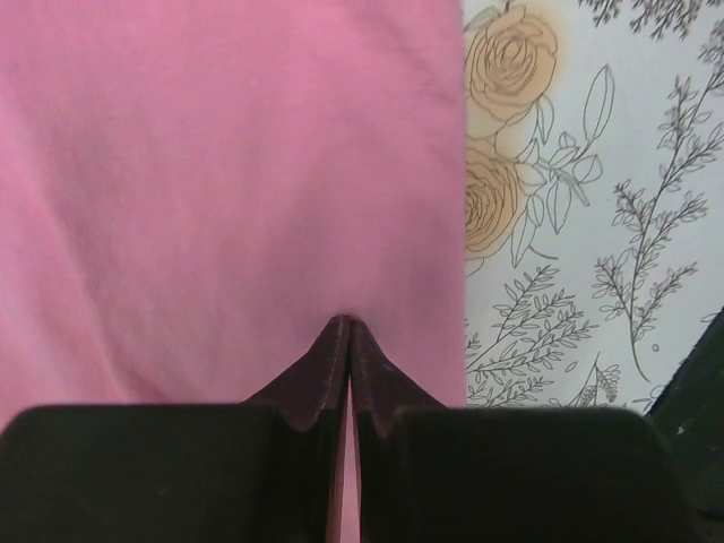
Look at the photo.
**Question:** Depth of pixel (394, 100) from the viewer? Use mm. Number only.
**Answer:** 124

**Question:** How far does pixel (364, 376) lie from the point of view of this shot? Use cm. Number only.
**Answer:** 9.4

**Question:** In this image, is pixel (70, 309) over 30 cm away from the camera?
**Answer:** No.

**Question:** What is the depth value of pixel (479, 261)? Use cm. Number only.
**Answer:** 14.8

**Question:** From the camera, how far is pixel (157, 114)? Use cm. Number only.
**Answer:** 12.3

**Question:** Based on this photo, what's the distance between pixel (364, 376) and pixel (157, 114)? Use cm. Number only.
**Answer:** 9.2

